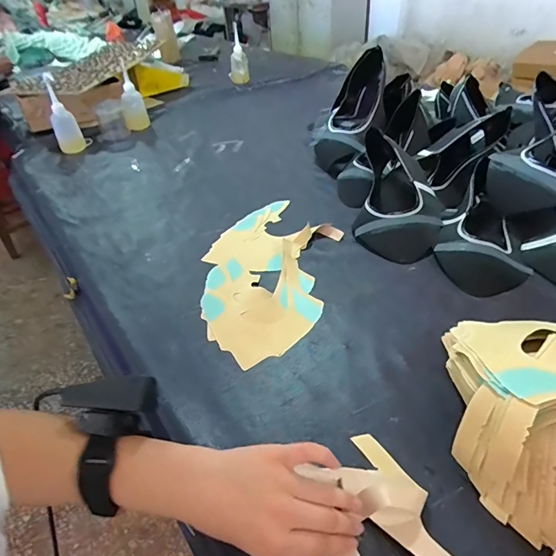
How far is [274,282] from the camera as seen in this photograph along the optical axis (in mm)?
605

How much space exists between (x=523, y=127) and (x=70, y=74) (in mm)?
1280

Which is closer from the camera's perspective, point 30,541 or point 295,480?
point 295,480

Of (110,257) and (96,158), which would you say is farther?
(96,158)

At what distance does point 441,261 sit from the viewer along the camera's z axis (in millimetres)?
625

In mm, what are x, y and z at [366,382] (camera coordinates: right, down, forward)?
(102, 120, 465)

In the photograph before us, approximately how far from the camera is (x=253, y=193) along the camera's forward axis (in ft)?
2.65

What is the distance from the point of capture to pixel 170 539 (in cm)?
103.6

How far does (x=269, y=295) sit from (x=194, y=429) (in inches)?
8.51

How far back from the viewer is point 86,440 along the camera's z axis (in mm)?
317

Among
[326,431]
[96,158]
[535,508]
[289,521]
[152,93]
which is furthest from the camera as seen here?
[152,93]

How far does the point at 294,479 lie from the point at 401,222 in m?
0.47

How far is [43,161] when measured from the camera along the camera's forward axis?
3.335 ft

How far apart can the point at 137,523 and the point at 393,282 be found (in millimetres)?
962

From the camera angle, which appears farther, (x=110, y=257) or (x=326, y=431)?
(x=110, y=257)

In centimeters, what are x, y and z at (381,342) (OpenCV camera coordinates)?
(13.2, 8.3, 51.7)

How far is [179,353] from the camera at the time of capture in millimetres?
514

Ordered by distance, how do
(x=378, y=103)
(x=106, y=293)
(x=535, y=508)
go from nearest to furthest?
(x=535, y=508), (x=106, y=293), (x=378, y=103)

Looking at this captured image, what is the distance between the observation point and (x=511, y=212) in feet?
2.17

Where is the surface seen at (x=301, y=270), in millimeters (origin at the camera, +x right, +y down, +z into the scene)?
(36, -11, 625)

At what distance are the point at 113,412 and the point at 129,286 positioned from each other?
1.090ft

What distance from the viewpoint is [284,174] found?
34.39 inches

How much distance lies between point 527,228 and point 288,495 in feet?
1.89
